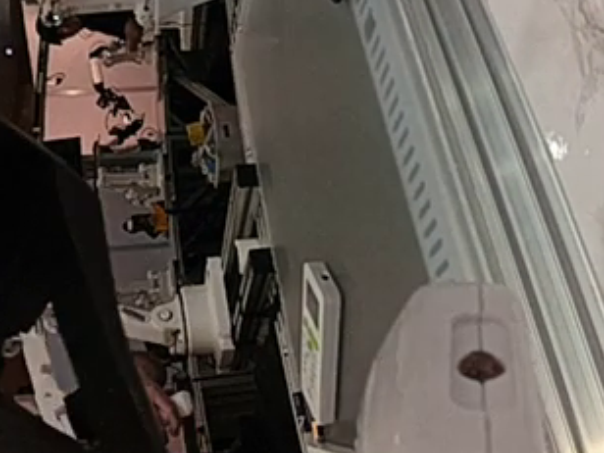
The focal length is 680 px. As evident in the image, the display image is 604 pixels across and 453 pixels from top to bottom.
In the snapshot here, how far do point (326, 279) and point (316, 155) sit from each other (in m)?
0.099

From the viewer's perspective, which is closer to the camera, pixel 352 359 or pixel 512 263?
pixel 512 263

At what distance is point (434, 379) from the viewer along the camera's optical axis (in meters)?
0.070

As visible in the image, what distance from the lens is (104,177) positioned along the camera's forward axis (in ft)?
10.585

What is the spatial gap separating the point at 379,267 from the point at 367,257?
2.1 centimetres

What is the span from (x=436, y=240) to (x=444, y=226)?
0.013m

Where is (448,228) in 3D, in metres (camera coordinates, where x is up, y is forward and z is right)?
(-0.001, 0.320, 0.070)

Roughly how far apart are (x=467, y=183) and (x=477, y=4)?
80mm

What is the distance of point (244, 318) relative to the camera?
0.863 meters

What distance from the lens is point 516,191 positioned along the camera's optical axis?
26.0cm

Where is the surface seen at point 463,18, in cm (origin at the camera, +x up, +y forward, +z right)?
(9.3, 28.6, 7.1)

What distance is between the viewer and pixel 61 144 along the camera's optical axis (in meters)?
3.556

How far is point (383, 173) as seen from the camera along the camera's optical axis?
1.301 feet

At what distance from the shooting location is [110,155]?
3.327 m

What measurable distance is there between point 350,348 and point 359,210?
114 mm

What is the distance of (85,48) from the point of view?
3749 millimetres

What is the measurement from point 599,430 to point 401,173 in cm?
19.0

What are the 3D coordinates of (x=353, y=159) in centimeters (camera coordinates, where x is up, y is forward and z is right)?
(4.5, 45.1, 3.5)

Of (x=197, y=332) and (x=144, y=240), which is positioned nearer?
(x=197, y=332)

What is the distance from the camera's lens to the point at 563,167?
22.7 centimetres

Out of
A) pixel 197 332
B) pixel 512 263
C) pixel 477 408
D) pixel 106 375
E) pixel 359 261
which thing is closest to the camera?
pixel 477 408

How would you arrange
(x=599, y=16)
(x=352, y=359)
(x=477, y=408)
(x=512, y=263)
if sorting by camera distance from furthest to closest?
1. (x=352, y=359)
2. (x=512, y=263)
3. (x=599, y=16)
4. (x=477, y=408)

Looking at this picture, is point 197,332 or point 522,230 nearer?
point 522,230
